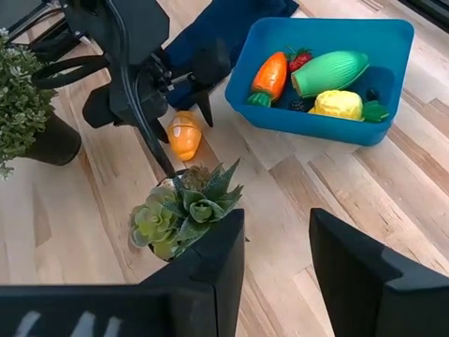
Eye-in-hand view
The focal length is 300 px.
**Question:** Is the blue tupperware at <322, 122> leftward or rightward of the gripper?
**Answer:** right

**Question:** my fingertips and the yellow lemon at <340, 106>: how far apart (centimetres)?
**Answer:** 24.6 cm

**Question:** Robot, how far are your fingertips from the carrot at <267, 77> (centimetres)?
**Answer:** 30.5 cm

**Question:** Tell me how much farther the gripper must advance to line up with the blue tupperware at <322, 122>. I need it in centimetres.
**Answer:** 22.0 cm

